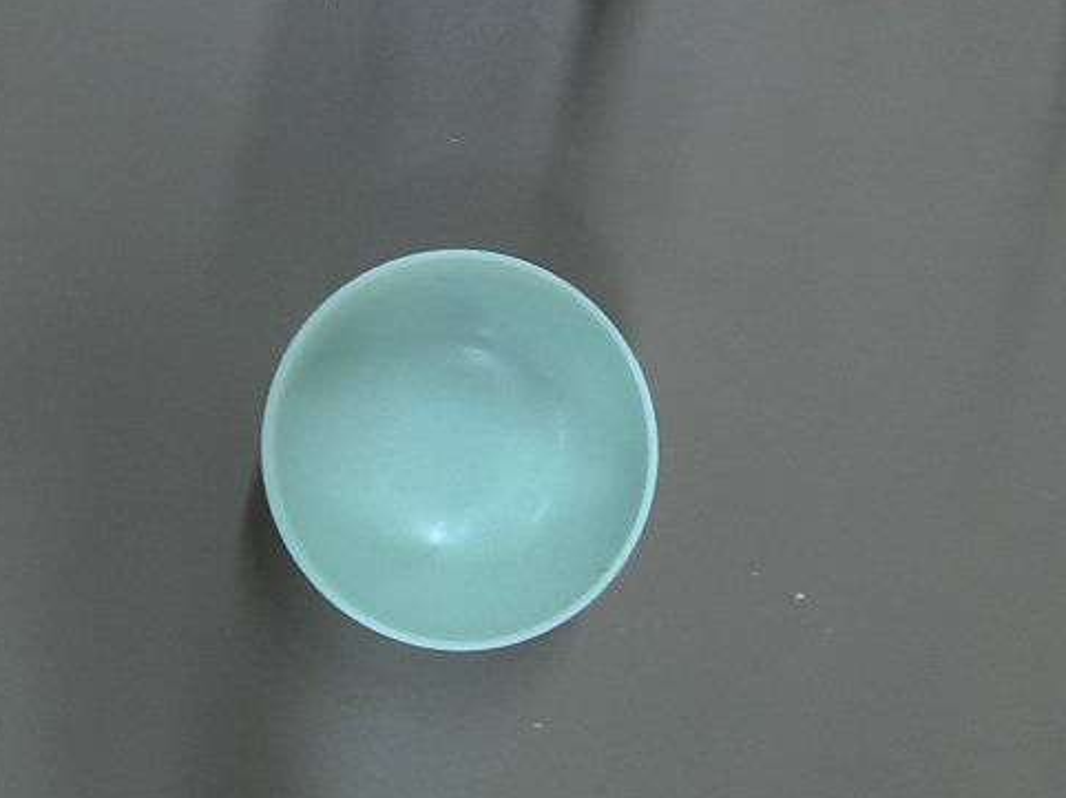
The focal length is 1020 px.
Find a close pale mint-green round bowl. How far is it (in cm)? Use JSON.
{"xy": [463, 425], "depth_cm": 40.1}
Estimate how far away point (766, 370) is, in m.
0.41
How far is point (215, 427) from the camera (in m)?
0.40
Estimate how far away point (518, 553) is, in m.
0.38
